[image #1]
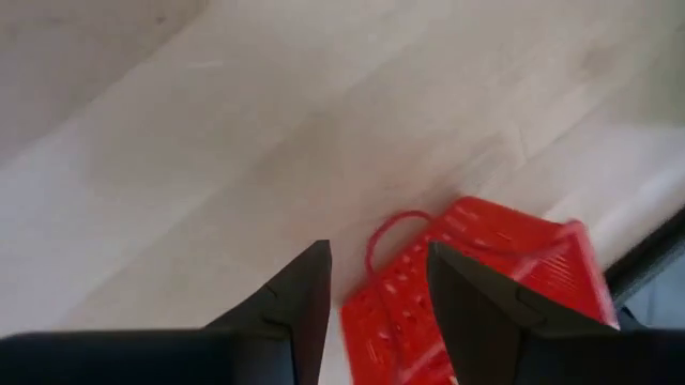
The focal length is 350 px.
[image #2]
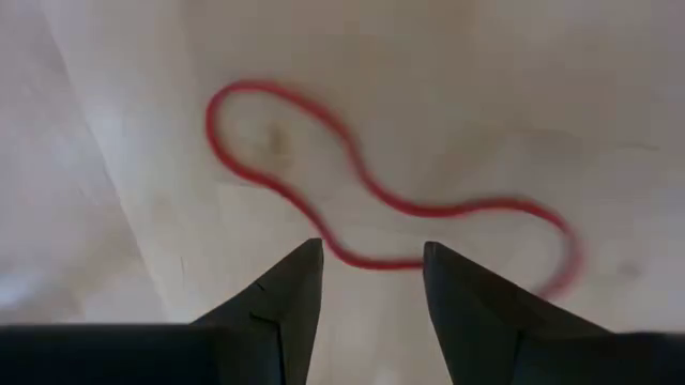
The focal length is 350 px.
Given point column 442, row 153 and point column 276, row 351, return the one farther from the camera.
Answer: point column 442, row 153
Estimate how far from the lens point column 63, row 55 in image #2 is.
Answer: 114 mm
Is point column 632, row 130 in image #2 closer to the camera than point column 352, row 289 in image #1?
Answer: yes
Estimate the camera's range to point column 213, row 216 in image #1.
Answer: 134 mm
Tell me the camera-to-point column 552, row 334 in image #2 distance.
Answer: 56 mm
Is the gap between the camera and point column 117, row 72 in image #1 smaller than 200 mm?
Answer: yes
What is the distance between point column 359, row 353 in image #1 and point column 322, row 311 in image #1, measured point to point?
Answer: 66 mm
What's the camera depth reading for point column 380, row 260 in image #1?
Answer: 180 mm
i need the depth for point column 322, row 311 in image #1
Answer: 86 mm
